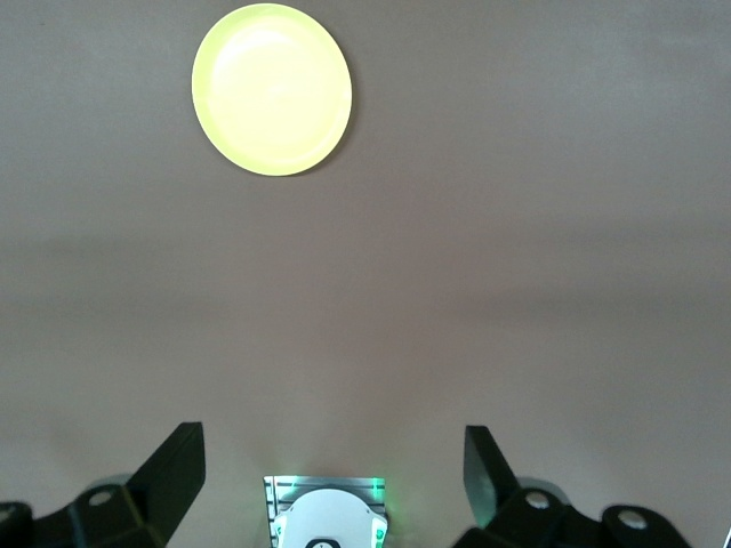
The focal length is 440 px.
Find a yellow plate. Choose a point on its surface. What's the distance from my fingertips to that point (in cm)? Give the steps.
Where the fingertips would meet: pixel (339, 436), depth ≈ 16.4 cm
Yellow plate: pixel (272, 90), depth ≈ 51.6 cm
Ahead = object depth - fingertip depth = 51.6 - 16.4 = 35.2 cm
Right of the fingertips ≈ -10.2 cm
Down from the fingertips ≈ -27.7 cm
Total distance = sqrt(ahead^2 + right^2 + down^2) = sqrt(35.2^2 + (-10.2)^2 + (-27.7)^2) = 45.9 cm
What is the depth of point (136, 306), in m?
0.618
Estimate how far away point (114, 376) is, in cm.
65.7
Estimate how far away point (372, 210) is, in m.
0.564
